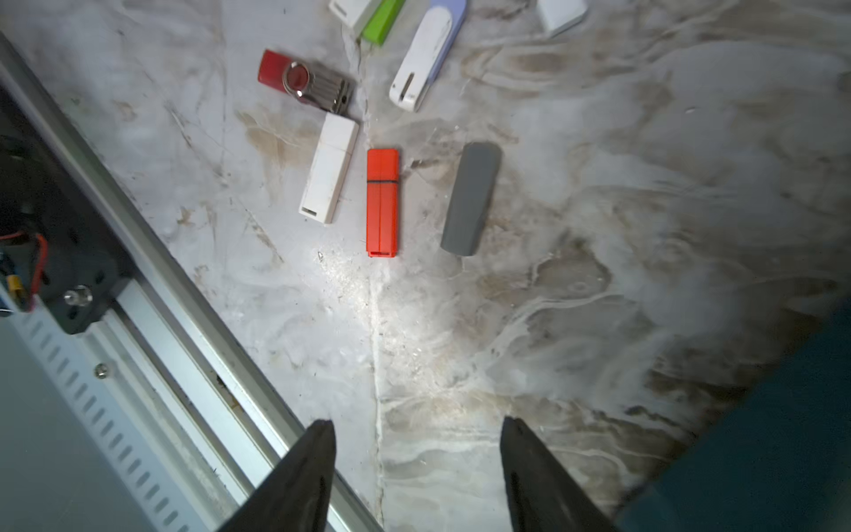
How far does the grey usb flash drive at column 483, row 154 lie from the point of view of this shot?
15.4cm
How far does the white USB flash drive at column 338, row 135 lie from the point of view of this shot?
16.5cm
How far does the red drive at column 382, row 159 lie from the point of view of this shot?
16.1cm
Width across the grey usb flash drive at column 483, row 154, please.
2.0cm
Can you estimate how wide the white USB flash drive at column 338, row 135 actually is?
2.0cm
